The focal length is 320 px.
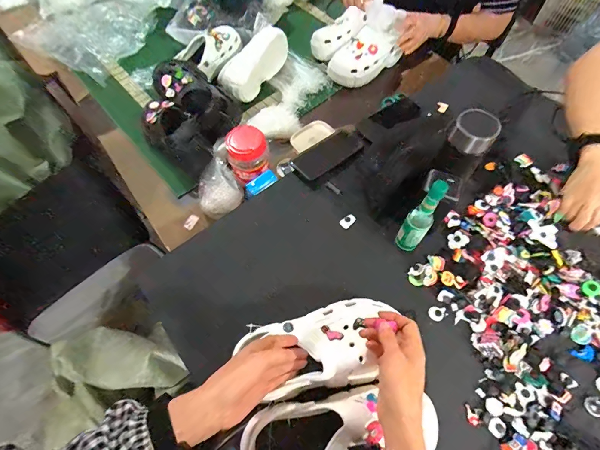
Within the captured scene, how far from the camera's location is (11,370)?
113.8 centimetres

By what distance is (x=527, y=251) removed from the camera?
0.573 metres

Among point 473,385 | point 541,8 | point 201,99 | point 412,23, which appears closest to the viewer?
point 473,385

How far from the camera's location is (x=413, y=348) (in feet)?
1.293

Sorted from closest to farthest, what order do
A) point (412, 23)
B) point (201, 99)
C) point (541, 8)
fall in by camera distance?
1. point (201, 99)
2. point (412, 23)
3. point (541, 8)

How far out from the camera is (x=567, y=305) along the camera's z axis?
525 mm

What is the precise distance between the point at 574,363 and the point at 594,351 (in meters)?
0.040

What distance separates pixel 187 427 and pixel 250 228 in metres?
0.422

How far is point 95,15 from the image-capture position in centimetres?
96.0

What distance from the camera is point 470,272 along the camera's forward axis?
557mm

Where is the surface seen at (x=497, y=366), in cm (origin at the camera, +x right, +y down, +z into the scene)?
(30.2, 21.6, 48.9)

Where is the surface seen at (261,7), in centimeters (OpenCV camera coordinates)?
(-11.7, -66.1, 97.2)

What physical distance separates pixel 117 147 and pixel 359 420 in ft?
2.500

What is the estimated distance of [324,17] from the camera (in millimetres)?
1057

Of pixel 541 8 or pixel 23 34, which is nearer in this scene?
pixel 23 34

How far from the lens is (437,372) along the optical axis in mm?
505

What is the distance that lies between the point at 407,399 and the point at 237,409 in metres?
0.182

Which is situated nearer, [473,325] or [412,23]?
[473,325]

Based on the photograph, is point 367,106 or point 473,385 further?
point 367,106

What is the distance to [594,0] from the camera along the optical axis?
1.692 meters

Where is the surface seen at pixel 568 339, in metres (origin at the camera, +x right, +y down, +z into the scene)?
(0.425, 0.181, 0.506)

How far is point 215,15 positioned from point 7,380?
1411 mm

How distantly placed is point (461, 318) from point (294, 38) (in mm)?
1007
